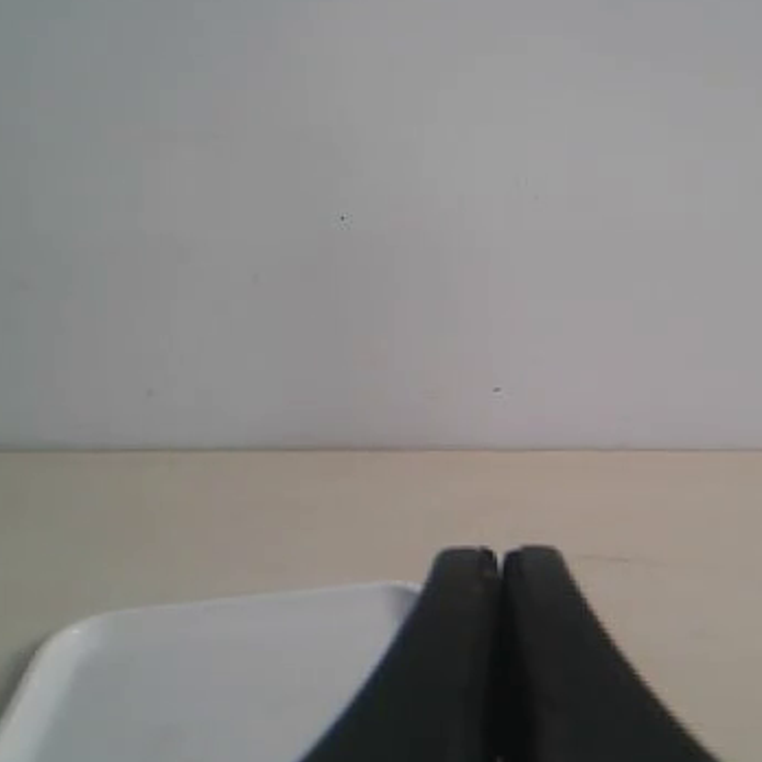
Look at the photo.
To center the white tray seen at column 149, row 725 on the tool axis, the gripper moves 14.8 centimetres to the left and 26.0 centimetres down.
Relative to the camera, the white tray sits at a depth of 48.2 centimetres.
